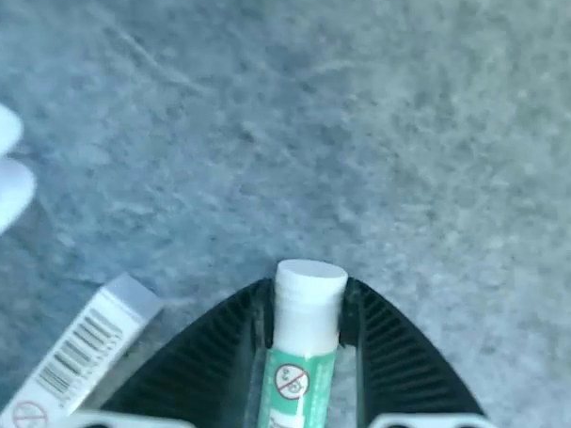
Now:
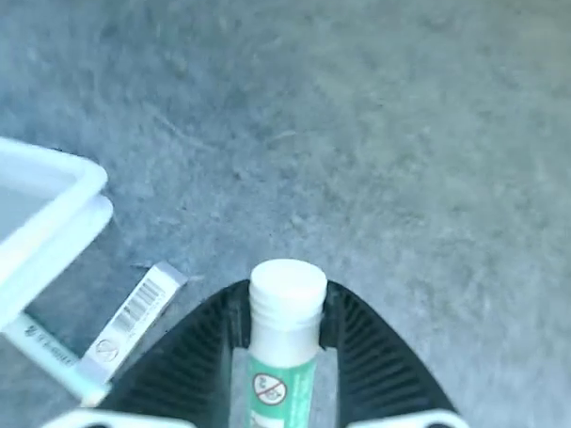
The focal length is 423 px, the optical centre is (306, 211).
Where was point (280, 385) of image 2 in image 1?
moved
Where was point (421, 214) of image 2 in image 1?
[555, 209]
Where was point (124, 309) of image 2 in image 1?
[55, 356]
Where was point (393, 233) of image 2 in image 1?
[505, 240]
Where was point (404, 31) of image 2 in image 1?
out of view
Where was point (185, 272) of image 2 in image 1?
[161, 292]
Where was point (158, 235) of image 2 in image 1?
[117, 231]
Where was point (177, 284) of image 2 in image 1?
[142, 318]
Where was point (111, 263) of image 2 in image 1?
[43, 274]
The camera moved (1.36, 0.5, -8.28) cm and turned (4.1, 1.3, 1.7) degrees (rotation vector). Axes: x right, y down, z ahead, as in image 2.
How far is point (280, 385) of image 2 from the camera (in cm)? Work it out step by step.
Same point in image 1: it moved, so can't triangulate
Estimated depth: about 12.1 cm
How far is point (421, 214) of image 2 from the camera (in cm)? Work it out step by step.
Same point in image 1: (555, 209)
Lens distortion: small
With the camera's turn undone = (555, 209) rotated by (-4.1, -1.3, -1.7) degrees = (543, 232)
Shift in x = 543 - 421 = 122 px
Pixels from centre = 543 - 306 = 237 px
Depth = (focal length * move right - pixels from centre * move ahead) / shift = (423 * 1.36 - 237 * (-8.28)) / 122 = (575.28 - (-1962.36)) / 122 = 2537.64 / 122 = 20.8 cm
